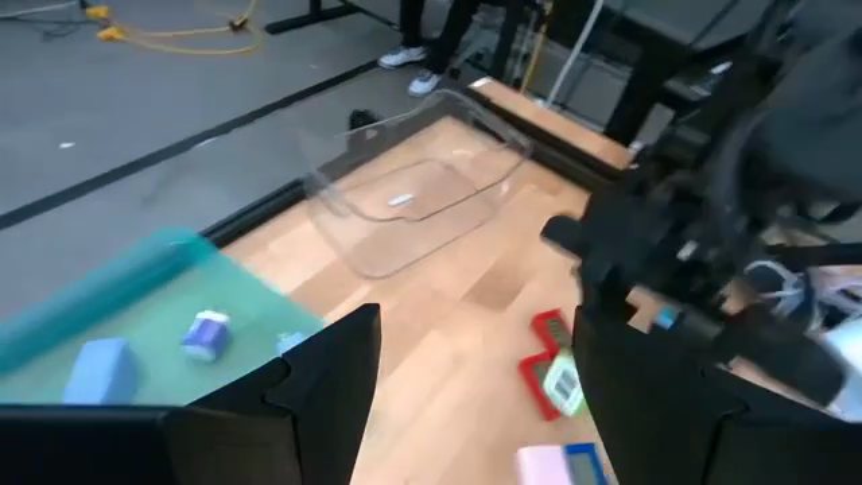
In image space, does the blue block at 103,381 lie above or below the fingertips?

below

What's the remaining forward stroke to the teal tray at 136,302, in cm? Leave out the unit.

28.7

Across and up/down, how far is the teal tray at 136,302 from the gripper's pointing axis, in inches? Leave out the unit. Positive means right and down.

(-12.1, 5.6)

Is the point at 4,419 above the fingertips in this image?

no

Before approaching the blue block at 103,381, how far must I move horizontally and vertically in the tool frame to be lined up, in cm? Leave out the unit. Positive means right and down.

(-26.8, 15.7)

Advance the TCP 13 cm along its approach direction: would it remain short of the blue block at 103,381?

yes

